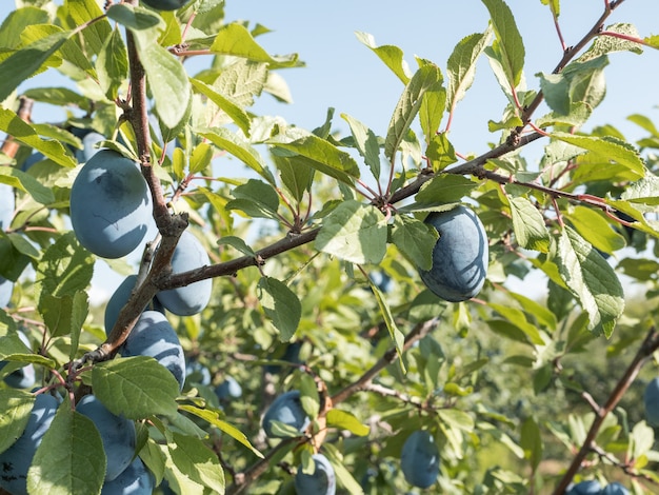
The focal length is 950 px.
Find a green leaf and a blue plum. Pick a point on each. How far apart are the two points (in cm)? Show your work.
Green leaf: pixel (590, 281), depth: about 39.7 cm
Blue plum: pixel (110, 205), depth: about 39.8 cm
Gap in the image plane: about 20.4 cm
Depth gap = 39.8 - 39.7 = 0.1 cm
Total distance = sqrt(gap in the image plane^2 + depth gap^2) = sqrt(20.4^2 + 0.1^2) = 20.4 cm
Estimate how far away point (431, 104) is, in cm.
39.2
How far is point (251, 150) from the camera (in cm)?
38.1
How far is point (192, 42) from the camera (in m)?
0.39
